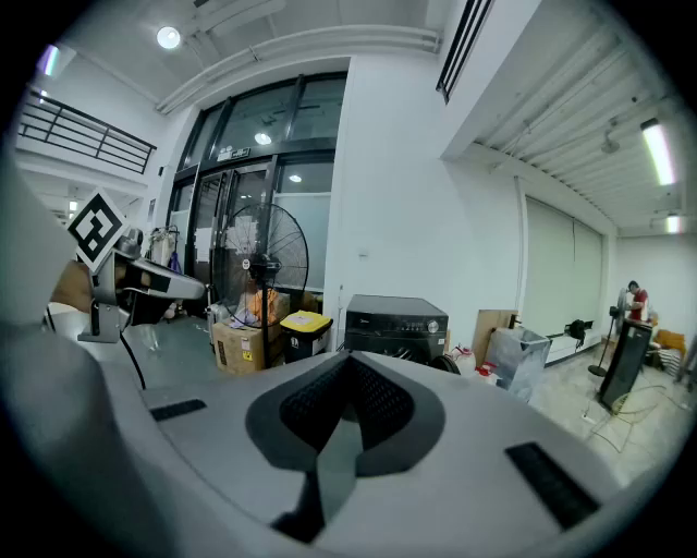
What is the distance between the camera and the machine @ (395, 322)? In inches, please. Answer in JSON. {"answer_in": 34.8}
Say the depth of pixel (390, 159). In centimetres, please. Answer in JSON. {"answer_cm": 158.4}
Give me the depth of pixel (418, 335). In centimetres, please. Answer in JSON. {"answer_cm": 87.7}
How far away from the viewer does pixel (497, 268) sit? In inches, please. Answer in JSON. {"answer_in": 61.3}
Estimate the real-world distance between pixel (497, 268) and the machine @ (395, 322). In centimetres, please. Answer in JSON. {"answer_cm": 163.1}
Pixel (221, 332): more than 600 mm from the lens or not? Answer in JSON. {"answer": true}
